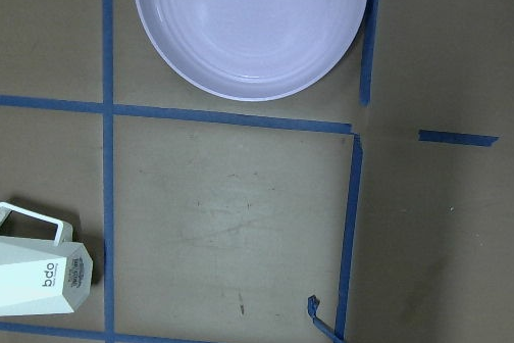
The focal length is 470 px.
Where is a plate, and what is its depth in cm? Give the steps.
Location: (253, 17)
Endpoints: (141, 18), (361, 18)
Size in the image = 361 - 141 = 220 px
True size ~ 19.0 cm
Depth = focal length * true size / size in the image = 470 * 19.0 / 220 = 40.6 cm
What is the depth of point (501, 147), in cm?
44.5
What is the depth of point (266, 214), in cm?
46.5
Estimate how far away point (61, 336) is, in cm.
49.9
